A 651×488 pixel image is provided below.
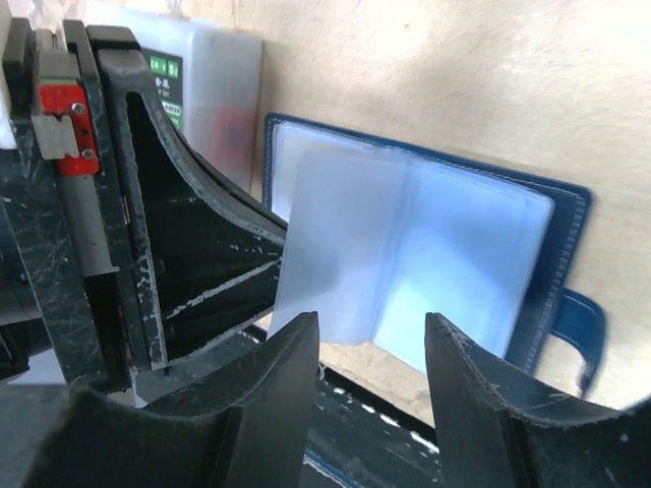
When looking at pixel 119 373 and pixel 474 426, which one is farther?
pixel 119 373

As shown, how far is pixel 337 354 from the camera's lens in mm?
255

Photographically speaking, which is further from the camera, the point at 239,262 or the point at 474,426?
the point at 239,262

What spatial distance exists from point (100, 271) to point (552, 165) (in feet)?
0.50

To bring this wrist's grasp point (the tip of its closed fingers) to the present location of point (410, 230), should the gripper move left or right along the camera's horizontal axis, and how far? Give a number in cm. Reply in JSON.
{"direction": "right", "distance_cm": 2.3}

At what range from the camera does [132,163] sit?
0.12 m

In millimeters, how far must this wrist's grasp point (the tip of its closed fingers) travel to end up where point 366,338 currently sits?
76

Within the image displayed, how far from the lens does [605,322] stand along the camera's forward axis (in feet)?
0.52

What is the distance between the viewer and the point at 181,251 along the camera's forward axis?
15.3 centimetres

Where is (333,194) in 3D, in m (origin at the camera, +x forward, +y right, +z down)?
(0.172, 0.003, -0.019)

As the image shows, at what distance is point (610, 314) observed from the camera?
0.16m

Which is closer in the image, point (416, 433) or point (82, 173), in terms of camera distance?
point (82, 173)

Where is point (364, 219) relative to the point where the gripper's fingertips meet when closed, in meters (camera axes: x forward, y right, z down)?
(0.037, 0.002, -0.039)

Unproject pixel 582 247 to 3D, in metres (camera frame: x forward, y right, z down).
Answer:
(0.159, 0.098, 0.001)

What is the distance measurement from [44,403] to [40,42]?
12.7 cm

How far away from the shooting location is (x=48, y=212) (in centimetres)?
10.6

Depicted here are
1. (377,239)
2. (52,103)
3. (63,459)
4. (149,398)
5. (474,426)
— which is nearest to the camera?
(63,459)

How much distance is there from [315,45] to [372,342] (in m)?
0.15

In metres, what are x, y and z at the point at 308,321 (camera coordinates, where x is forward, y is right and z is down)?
(0.130, -0.005, 0.023)

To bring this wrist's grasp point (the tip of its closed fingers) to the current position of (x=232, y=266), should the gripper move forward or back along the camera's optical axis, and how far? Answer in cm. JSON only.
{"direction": "forward", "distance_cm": 1.9}

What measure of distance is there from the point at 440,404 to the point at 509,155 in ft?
0.35

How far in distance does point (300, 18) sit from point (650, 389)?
0.22m

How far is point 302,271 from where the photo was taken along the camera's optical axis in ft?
0.57

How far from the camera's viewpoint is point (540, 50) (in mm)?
151

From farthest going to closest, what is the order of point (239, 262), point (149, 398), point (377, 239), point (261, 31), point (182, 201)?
point (149, 398)
point (261, 31)
point (377, 239)
point (239, 262)
point (182, 201)

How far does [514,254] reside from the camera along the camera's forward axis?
0.545ft

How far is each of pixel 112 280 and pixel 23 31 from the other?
67 mm
